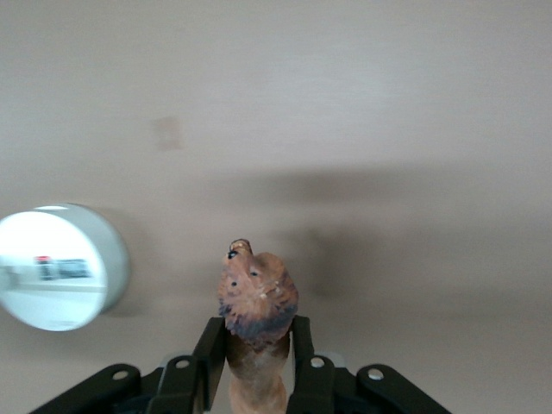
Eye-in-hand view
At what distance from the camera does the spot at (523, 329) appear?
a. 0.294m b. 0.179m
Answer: a. 0.294m
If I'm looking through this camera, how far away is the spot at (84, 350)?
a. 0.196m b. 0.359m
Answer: b. 0.359m
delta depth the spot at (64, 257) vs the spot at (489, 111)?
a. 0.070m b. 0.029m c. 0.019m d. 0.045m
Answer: d. 0.045m
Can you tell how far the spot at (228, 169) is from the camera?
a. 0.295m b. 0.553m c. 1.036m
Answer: a. 0.295m
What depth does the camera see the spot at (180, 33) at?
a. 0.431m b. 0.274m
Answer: b. 0.274m
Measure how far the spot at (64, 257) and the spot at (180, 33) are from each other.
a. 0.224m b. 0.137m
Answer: a. 0.224m
